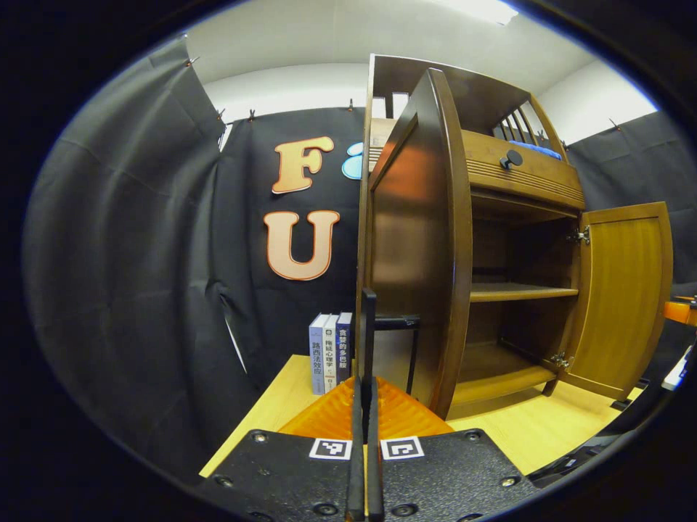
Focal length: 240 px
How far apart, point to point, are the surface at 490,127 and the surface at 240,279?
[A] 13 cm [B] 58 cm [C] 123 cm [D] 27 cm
[C] 123 cm
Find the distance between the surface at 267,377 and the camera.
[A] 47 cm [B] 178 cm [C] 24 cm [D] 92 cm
[D] 92 cm
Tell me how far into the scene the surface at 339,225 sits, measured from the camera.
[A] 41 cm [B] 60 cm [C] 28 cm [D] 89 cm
[D] 89 cm
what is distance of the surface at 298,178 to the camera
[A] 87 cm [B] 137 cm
[A] 87 cm
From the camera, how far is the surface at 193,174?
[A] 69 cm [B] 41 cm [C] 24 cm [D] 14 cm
[A] 69 cm
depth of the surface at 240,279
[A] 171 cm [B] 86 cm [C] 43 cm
[B] 86 cm
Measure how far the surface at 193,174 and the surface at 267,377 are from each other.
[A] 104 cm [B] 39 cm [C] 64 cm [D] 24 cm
[A] 104 cm
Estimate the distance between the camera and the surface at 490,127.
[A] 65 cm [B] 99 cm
[A] 65 cm
